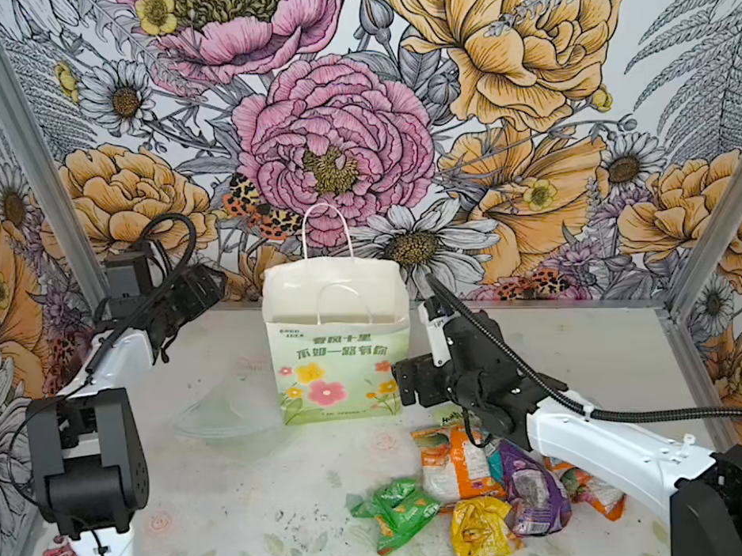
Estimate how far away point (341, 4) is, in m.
0.848
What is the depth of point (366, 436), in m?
1.043
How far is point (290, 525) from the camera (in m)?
0.934
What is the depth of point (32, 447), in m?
0.578
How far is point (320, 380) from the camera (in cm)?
95.7
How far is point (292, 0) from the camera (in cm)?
84.3
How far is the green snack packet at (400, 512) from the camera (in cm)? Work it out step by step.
Actual size ≈ 9.2 cm
Endpoints: (383, 487), (416, 537)
Apparent size = √((416 − 383)² + (537 − 487)²) = 60 px
Focal length ≈ 600 px
Depth = focal length × actual size / apparent size = 600 × 9.2 / 60 = 92.0 cm
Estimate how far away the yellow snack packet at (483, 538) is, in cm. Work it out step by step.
Actual size ≈ 8.9 cm
Endpoints: (453, 544), (513, 531)
Apparent size = √((513 − 453)² + (544 − 531)²) = 61 px
Depth = focal length × actual size / apparent size = 600 × 8.9 / 61 = 87.5 cm
